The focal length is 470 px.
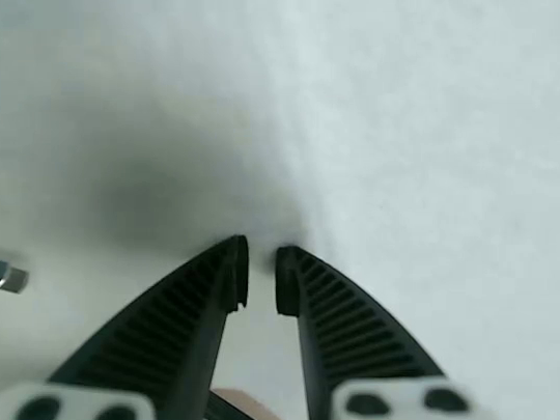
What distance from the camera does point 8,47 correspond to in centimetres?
9.5

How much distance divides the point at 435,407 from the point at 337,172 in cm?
5.3

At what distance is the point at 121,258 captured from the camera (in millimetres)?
124

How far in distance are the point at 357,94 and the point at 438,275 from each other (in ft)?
0.176

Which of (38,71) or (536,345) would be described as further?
(536,345)

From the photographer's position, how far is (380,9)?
0.088 metres

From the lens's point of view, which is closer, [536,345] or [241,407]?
[536,345]

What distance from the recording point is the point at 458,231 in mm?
114

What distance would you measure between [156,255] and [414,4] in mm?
84

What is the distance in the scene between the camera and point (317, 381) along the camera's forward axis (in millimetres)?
84

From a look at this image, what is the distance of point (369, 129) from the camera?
0.101 metres

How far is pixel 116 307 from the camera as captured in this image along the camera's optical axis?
0.133 metres

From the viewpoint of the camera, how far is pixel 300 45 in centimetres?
9.2

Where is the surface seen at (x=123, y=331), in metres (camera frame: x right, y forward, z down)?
(-0.031, 0.092, 0.024)

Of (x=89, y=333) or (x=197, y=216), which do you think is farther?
(x=89, y=333)

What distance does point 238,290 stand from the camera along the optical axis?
0.115m

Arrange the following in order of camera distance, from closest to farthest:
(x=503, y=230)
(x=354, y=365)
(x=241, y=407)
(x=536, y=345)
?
(x=354, y=365)
(x=503, y=230)
(x=536, y=345)
(x=241, y=407)

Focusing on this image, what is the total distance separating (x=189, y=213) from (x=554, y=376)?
116 mm

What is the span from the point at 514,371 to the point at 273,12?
0.397ft

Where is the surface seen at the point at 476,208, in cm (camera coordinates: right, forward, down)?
(4.6, 11.0, 0.0)

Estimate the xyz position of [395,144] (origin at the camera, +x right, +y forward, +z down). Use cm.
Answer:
(2.5, 10.2, -1.4)

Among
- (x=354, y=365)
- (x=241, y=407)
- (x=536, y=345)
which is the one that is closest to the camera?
(x=354, y=365)

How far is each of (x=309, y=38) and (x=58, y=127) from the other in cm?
5.9
